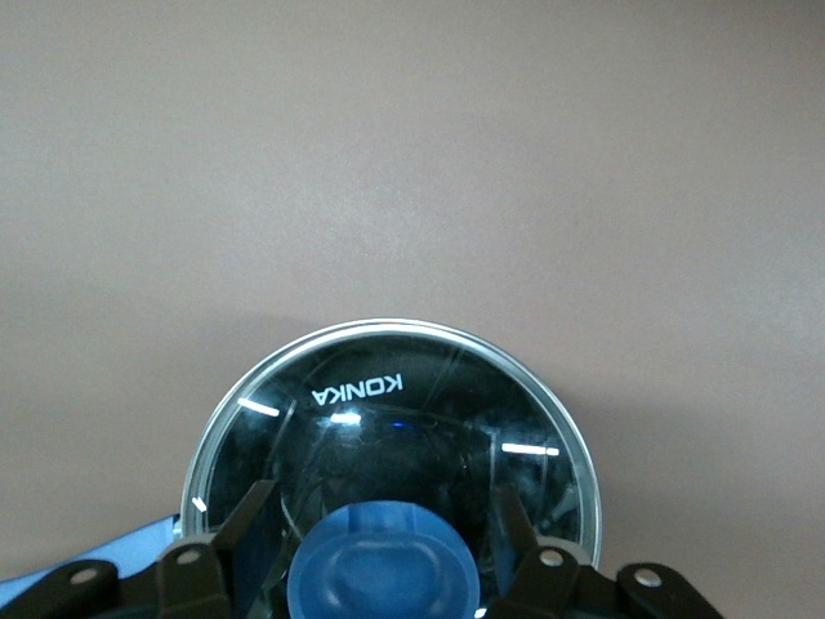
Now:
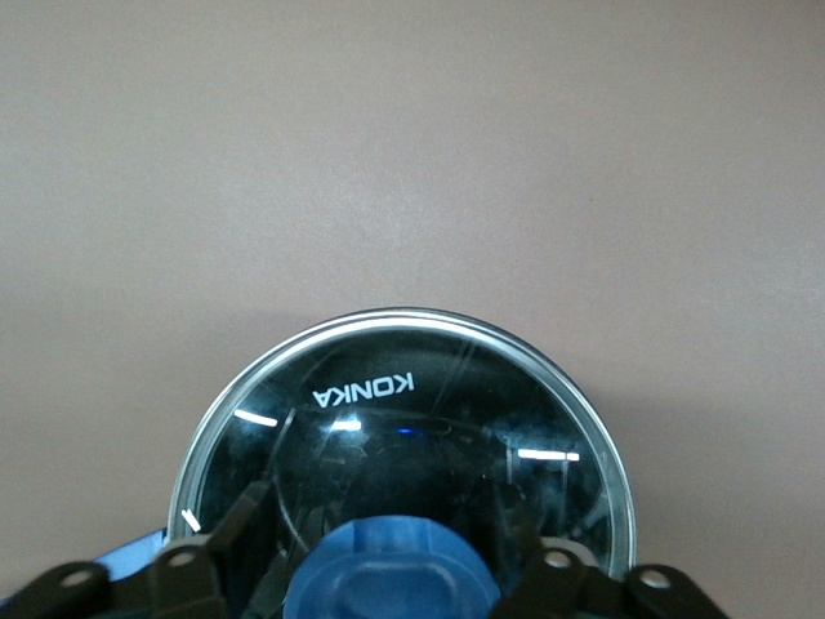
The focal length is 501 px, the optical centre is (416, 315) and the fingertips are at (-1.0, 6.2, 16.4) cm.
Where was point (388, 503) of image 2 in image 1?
[380, 490]
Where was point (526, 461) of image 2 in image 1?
[504, 453]
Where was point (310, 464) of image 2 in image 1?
[309, 456]
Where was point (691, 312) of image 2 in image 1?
[666, 329]
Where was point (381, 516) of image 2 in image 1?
[373, 501]
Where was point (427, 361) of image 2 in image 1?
[417, 364]
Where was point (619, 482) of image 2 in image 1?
[588, 476]
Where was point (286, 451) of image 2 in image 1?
[287, 445]
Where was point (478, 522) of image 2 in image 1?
[460, 507]
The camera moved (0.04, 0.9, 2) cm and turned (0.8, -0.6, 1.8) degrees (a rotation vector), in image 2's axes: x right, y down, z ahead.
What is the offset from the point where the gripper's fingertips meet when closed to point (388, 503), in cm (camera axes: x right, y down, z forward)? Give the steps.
Same point in image 1: (380, 490)
Lens distortion: small
Without the rotation = (380, 490) rotated by (-0.8, 0.6, -1.8) degrees = (391, 499)
Parallax in y = 499 - 503 = -4 px, too small to triangulate
Estimated depth ≈ 15.7 cm
Right of the camera = (x - centre x) · depth / focal length = (388 - 416) · 15.7 / 501 = -0.9 cm
Down from the camera = (y - centre y) · depth / focal length = (503 - 315) · 15.7 / 501 = 5.9 cm
From the fingertips = (right, down, depth) - fingertips = (-0.9, 5.9, 15.7) - (-1.0, 6.2, 16.4) = (0.1, -0.3, -0.7) cm
Would the fingertips close on that exact spot? yes
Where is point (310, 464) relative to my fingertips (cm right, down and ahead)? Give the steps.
Same point in image 1: (309, 456)
Lens distortion: small
Without the rotation = (309, 456) rotated by (-0.8, 0.6, -1.8) degrees = (319, 466)
Parallax in x = 319 - 310 = 9 px, too small to triangulate
Estimated depth ≈ 16.2 cm
Right of the camera = (x - centre x) · depth / focal length = (310 - 416) · 16.2 / 501 = -3.4 cm
Down from the camera = (y - centre y) · depth / focal length = (464 - 315) · 16.2 / 501 = 4.8 cm
From the fingertips = (right, down, depth) - fingertips = (-3.4, 4.8, 16.2) - (-1.0, 6.2, 16.4) = (-2.4, -1.4, -0.2) cm
Would the fingertips close on that exact spot? maybe
